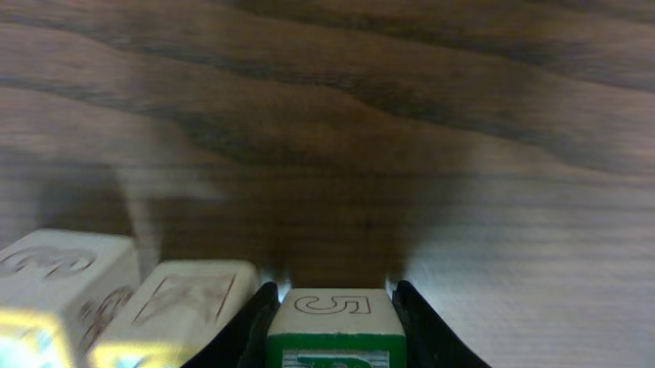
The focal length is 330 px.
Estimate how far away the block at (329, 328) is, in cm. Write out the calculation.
Real size ≈ 2.9 cm
Edges: (270, 328), (402, 328)
Apparent size = 402 - 270 = 132 px
Depth = focal length * real size / apparent size = 330 * 2.9 / 132 = 7.2 cm
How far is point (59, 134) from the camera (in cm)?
8.4
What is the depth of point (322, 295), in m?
0.090
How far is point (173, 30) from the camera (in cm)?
7.4
